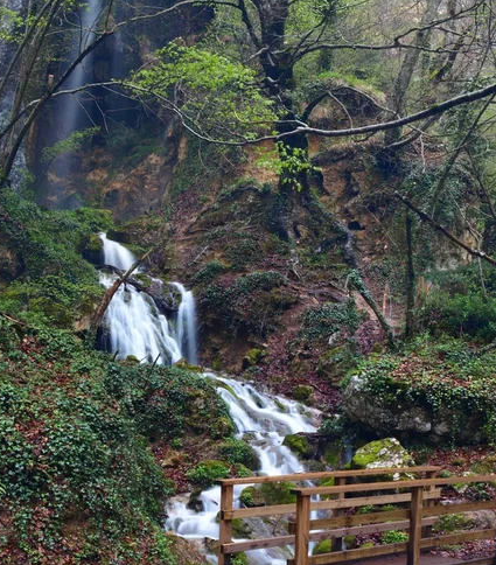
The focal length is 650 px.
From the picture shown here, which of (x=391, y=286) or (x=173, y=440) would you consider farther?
(x=391, y=286)

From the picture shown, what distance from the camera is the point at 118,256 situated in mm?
21155

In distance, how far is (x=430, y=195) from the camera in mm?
17563

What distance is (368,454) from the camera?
10929mm

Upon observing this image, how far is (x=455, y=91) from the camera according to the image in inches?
730

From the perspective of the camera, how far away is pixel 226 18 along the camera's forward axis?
24.5m

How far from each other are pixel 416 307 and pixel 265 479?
31.1 ft

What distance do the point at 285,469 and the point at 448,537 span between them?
4.54 metres

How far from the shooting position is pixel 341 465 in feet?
39.8

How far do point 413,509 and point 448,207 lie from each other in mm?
14131

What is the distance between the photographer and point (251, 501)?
33.2 feet

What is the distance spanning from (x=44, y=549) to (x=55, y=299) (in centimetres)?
911

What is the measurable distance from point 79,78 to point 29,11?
1550cm

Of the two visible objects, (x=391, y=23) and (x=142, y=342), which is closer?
(x=142, y=342)

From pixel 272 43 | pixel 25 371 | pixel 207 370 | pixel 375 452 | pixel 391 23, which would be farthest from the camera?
pixel 391 23

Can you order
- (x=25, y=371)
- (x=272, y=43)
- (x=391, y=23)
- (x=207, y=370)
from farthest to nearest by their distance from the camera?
(x=391, y=23)
(x=272, y=43)
(x=207, y=370)
(x=25, y=371)

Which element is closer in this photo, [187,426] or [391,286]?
[187,426]

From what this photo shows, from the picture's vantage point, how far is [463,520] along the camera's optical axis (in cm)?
943

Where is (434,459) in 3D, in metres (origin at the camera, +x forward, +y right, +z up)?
(11.45, 3.31, -3.14)

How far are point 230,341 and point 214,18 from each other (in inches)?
589

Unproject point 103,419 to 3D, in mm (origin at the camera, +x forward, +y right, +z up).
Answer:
(8645, -1930, -1830)

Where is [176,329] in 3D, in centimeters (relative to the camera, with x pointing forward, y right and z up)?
(1784, -196, -130)

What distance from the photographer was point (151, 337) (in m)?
16.6
